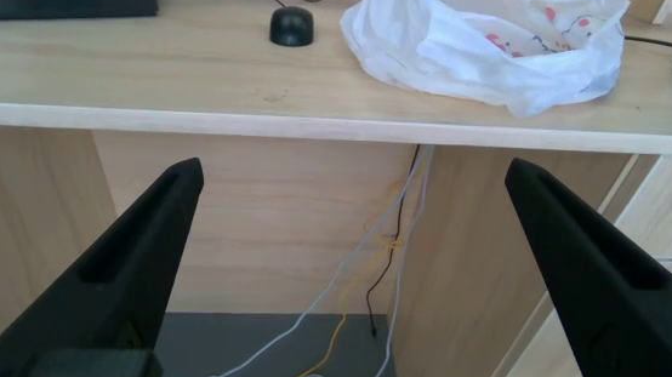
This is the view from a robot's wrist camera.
what depth is pixel <134, 109> at
[A] 0.15 meters
[B] 0.31 meters
[C] 0.08 meters
[D] 0.62 meters
=> B
Tell me how far into the scene the bag at pixel <487, 22> sits, measured from the camera.
[A] 0.27 meters
[B] 0.46 meters
=> B
Where along the depth axis is pixel <286, 80>, counting from the camera?
[A] 0.19 meters
[B] 0.36 meters
[C] 0.06 meters
[D] 0.10 meters
=> B
